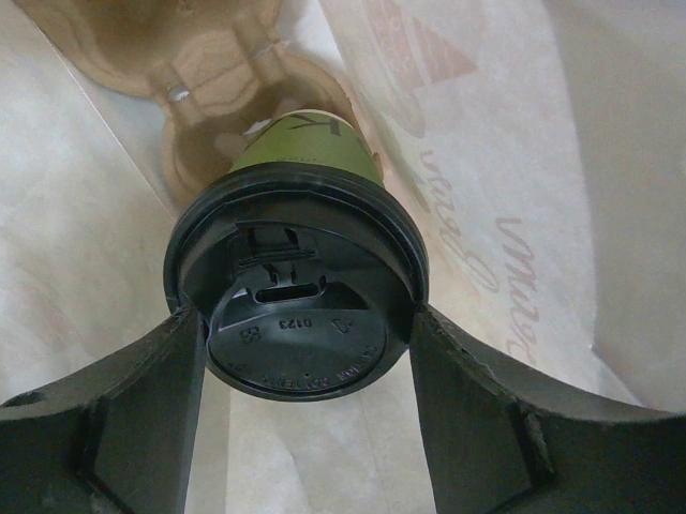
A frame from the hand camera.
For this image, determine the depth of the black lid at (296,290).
Approximately 137 millimetres.
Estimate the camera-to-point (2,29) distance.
207 millimetres.
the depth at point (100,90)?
The depth is 238 millimetres.
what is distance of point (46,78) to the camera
It's 222 millimetres away.
